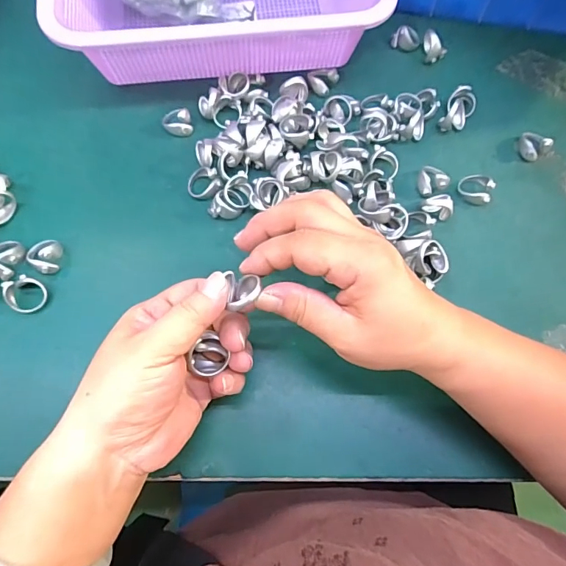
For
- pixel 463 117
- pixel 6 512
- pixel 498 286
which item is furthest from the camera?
pixel 463 117

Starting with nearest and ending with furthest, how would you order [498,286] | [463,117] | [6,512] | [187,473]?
[6,512] < [187,473] < [498,286] < [463,117]

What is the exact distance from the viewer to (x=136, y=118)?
0.365 meters

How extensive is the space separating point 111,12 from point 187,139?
5.89 inches

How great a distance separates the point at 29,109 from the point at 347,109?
0.276 meters

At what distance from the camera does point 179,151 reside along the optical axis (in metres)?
0.353

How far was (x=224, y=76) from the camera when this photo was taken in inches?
14.21

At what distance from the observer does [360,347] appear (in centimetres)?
22.0

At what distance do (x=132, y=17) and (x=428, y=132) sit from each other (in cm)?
29.8

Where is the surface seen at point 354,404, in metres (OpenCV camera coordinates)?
(0.049, 0.084, 0.291)

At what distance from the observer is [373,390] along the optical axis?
11.61 inches

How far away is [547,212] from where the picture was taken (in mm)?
341

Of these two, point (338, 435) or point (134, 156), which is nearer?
point (338, 435)

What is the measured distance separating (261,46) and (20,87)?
21.9 centimetres

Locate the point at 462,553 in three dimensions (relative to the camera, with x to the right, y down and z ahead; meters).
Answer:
(0.078, 0.118, 0.184)

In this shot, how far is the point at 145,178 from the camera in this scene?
34.6 cm

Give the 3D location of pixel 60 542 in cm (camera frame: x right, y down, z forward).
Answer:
(-10.3, 12.0, 19.5)

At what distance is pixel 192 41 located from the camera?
0.343 metres

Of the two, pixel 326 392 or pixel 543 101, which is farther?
pixel 543 101

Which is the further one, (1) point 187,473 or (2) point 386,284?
(1) point 187,473

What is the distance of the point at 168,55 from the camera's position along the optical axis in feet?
1.136

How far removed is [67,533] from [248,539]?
12.4 centimetres

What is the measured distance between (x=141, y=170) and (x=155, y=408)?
0.216 m
